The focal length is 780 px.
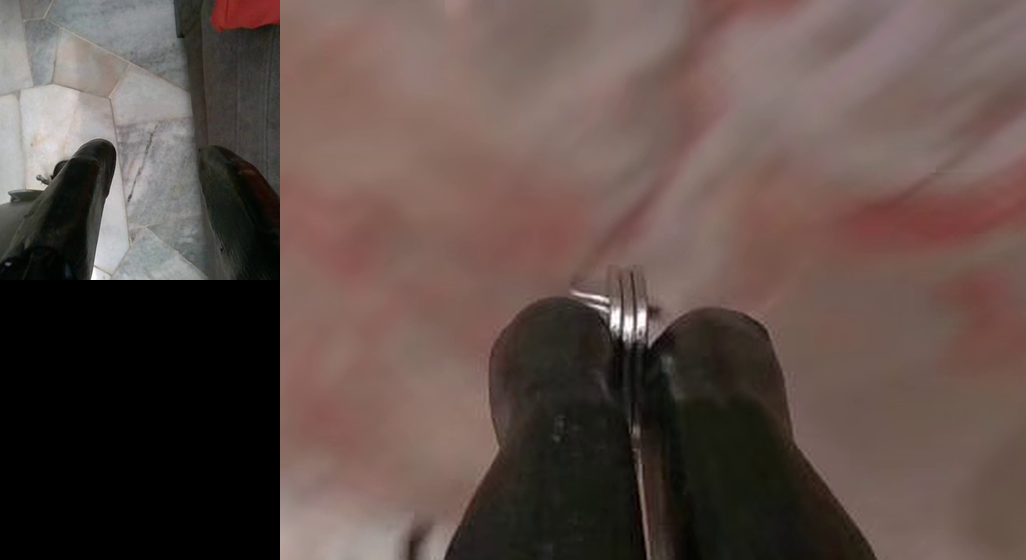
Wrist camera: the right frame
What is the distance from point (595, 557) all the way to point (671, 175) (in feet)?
0.695

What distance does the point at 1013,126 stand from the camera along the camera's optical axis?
21.6cm

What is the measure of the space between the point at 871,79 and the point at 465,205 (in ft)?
0.517

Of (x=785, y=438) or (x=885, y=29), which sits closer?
(x=785, y=438)

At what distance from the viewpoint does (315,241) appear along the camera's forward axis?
1.151 ft

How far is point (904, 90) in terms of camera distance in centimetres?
21.7

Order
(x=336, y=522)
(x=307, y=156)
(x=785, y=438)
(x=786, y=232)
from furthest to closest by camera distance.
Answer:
(x=336, y=522)
(x=307, y=156)
(x=786, y=232)
(x=785, y=438)

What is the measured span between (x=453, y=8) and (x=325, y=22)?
0.051m

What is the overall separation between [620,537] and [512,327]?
4.2 cm

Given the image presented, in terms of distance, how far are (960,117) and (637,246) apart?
11.8 cm

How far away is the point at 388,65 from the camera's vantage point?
259 millimetres

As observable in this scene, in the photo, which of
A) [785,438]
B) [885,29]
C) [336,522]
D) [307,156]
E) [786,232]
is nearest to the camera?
[785,438]

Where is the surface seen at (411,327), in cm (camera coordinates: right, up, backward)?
(-12.1, -2.4, -38.2)

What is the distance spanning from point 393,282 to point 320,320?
7.7cm

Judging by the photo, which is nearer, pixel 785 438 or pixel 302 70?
pixel 785 438

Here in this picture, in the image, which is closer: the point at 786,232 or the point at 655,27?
the point at 655,27

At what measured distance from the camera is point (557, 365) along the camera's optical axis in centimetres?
8.4

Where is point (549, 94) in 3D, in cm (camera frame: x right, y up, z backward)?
(-3.3, 5.8, -25.0)

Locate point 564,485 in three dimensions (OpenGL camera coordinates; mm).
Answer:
(-7, -17, -62)

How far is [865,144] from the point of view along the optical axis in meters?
0.232

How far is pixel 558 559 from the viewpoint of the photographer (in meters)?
0.056

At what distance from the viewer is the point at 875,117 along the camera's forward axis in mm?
225

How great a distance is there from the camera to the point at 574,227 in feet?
0.962
